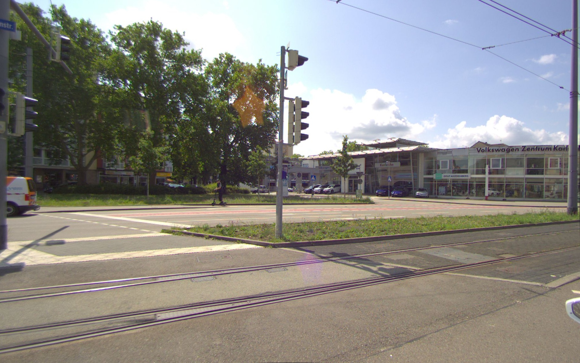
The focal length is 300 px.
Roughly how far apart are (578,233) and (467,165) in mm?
38400

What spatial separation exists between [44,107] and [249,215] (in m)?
36.0

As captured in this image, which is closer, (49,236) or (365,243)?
(365,243)

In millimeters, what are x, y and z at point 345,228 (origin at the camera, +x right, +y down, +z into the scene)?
(1646, 1330, 9277)

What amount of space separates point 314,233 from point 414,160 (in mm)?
45629

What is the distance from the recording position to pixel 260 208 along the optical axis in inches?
778

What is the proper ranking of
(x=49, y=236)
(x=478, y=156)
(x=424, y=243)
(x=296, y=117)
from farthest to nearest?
1. (x=478, y=156)
2. (x=49, y=236)
3. (x=424, y=243)
4. (x=296, y=117)

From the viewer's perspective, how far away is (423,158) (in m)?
48.9

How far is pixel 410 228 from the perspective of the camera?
9627mm

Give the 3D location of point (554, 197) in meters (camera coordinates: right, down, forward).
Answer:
(35.90, 1.74, 40.73)

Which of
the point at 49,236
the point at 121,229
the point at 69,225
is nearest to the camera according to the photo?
the point at 49,236

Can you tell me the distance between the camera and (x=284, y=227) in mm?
9241

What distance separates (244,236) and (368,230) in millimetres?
3806

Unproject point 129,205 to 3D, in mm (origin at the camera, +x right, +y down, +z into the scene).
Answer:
(-10883, 1382, 19835)

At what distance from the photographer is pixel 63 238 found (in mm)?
7897

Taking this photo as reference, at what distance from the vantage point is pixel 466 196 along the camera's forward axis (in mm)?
43801

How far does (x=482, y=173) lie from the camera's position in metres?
42.8

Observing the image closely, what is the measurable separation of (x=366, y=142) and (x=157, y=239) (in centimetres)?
5814

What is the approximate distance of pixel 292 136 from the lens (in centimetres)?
756

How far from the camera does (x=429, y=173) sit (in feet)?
163

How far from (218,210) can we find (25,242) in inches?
399

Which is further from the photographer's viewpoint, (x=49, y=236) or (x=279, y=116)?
(x=49, y=236)
